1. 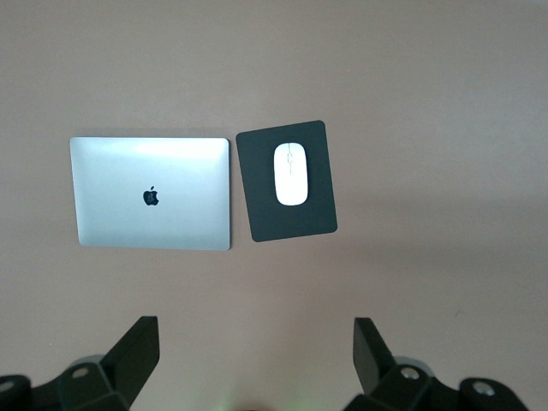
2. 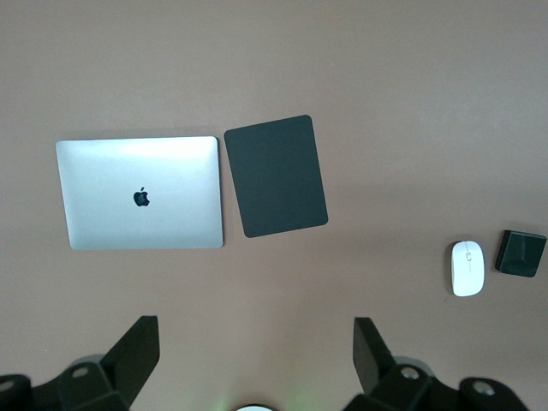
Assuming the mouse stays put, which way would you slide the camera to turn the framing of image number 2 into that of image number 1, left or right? right
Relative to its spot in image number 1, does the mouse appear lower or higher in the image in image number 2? lower
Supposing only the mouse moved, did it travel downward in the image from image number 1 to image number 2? yes
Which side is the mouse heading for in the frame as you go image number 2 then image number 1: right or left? left
